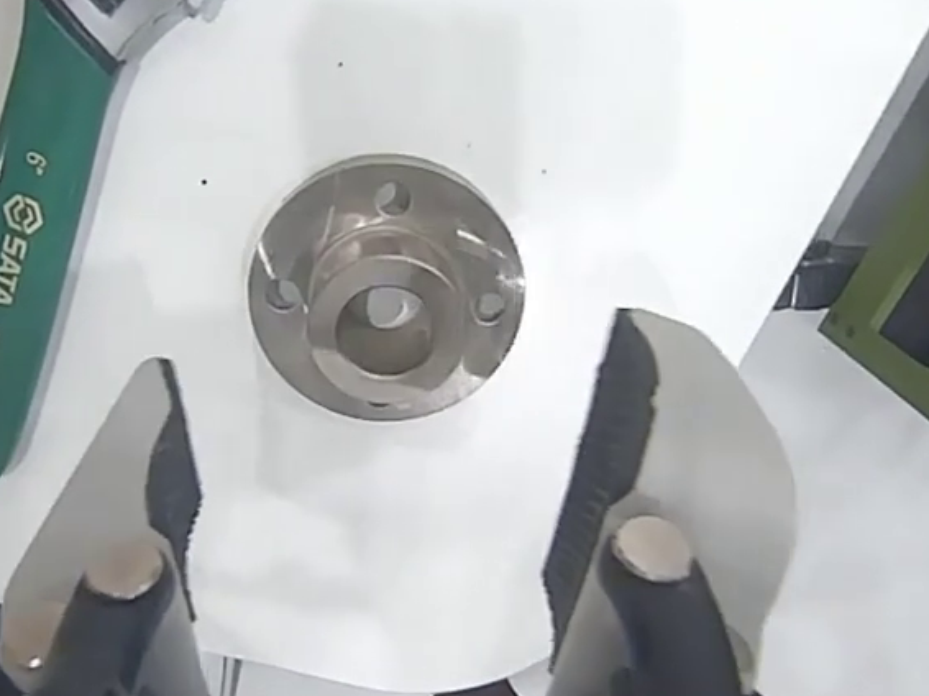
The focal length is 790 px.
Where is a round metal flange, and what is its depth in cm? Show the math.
Position in the image: (383, 276)
Edges: (284, 377), (485, 202)
Size in the image = √((485 − 284)² + (377 − 202)²) = 267 px
True size ≈ 5.3 cm
Depth = focal length × true size / size in the image = 790 × 5.3 / 267 = 15.7 cm
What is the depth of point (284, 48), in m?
0.143
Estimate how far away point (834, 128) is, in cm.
14.9
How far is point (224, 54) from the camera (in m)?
0.143
